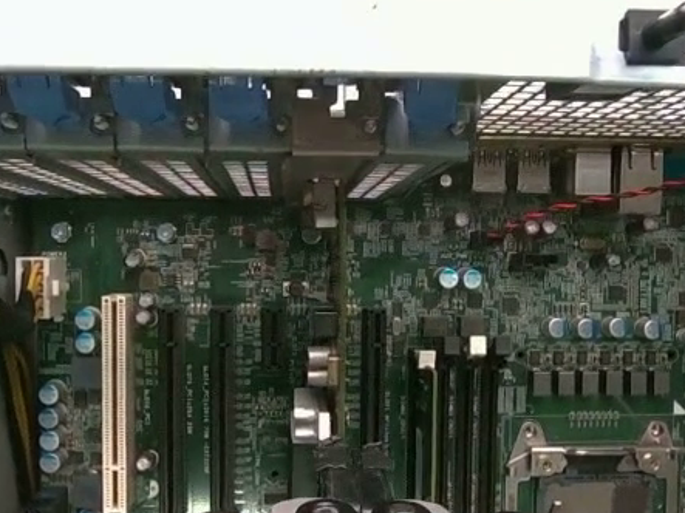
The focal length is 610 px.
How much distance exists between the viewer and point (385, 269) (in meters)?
0.253

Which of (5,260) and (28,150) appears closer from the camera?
(28,150)

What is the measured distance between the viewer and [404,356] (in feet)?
0.829

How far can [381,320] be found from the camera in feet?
0.806

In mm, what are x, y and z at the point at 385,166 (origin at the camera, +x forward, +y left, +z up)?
(160, -11, 23)

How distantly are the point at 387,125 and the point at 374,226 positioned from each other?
4.37 inches

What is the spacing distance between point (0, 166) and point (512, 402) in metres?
0.209

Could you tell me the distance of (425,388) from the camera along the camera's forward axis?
236 mm

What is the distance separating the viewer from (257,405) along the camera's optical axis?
24.7 cm

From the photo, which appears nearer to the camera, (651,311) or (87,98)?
(87,98)

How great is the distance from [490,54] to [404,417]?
0.588 feet

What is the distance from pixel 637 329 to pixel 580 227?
0.049 metres

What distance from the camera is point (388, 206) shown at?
0.253m

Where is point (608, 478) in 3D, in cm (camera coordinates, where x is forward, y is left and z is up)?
(26.0, -11.3, -9.5)

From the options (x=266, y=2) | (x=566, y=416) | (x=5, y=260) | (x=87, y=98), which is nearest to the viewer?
(x=266, y=2)

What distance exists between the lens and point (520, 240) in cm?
25.6

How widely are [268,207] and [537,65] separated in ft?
0.517

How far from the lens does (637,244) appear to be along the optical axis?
10.39 inches

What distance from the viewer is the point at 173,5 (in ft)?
0.322

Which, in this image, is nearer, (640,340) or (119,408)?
(119,408)

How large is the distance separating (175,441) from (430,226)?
137 mm

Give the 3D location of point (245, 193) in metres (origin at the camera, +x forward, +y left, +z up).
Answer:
(0.227, 0.036, 0.023)

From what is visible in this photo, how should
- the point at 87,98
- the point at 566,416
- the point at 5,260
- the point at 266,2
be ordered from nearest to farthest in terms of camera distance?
1. the point at 266,2
2. the point at 87,98
3. the point at 5,260
4. the point at 566,416
